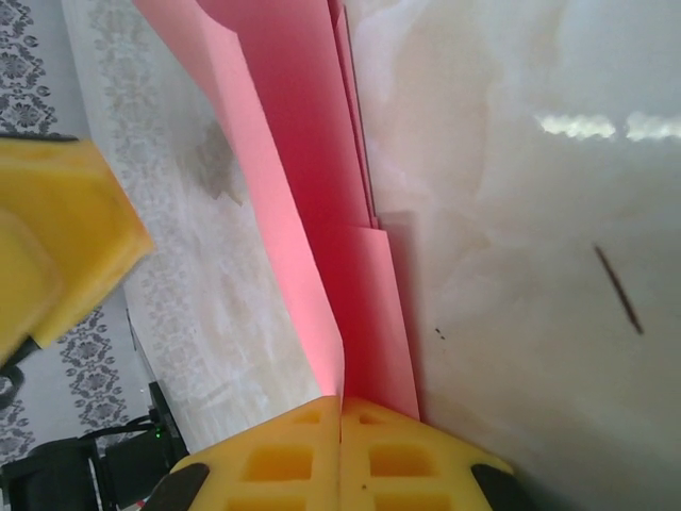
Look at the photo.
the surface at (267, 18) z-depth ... 3.0 inches
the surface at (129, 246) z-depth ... 3.2 inches
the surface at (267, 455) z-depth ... 2.8 inches
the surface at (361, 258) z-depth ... 3.0 inches
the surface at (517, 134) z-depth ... 2.0 inches
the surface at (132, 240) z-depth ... 3.2 inches
